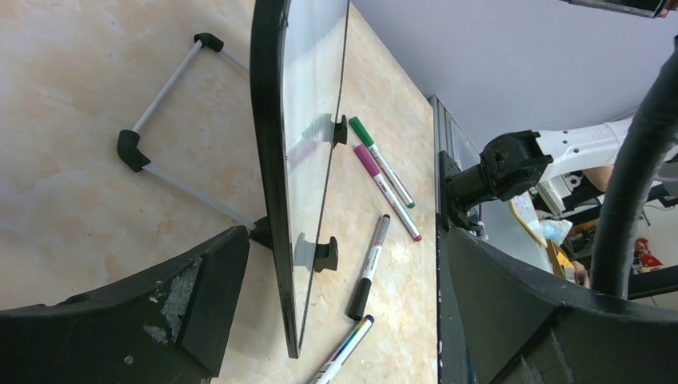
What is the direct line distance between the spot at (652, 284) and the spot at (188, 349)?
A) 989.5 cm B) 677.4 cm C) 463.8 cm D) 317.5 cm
C)

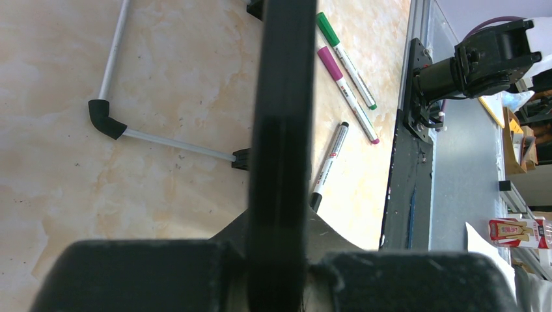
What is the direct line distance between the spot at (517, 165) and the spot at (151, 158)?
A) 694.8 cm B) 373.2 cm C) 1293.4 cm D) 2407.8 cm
B)

